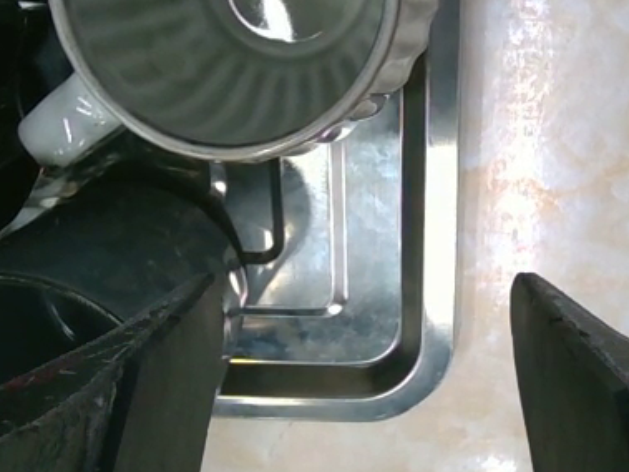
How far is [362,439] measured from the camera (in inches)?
12.14

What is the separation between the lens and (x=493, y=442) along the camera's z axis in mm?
300

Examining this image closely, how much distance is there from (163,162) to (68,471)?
205mm

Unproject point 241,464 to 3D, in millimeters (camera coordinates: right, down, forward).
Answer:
(-30, 98, 321)

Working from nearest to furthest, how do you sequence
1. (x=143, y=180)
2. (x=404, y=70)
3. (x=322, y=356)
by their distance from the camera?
(x=404, y=70) → (x=143, y=180) → (x=322, y=356)

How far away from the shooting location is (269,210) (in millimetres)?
275

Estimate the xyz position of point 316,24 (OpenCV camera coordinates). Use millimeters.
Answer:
(1, -72, 240)

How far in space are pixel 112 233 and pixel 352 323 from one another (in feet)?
0.340

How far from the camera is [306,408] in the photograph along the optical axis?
11.50 inches

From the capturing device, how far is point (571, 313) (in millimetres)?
114

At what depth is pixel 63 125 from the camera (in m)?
0.198

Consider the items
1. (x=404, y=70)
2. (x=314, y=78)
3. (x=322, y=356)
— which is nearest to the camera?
(x=404, y=70)

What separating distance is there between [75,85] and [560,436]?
14.9 centimetres

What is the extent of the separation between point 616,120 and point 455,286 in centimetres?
8.4

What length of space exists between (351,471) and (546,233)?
0.441ft

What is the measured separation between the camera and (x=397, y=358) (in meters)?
0.287

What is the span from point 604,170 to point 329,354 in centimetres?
12.9

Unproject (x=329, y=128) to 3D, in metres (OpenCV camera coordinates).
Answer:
(0.004, -0.026, 0.176)

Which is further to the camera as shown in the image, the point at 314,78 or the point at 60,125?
the point at 314,78

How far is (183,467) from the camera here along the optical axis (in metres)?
0.122

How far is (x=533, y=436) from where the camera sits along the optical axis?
0.417 ft

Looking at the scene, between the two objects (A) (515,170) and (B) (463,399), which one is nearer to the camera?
(A) (515,170)

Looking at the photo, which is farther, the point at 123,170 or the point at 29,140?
the point at 123,170
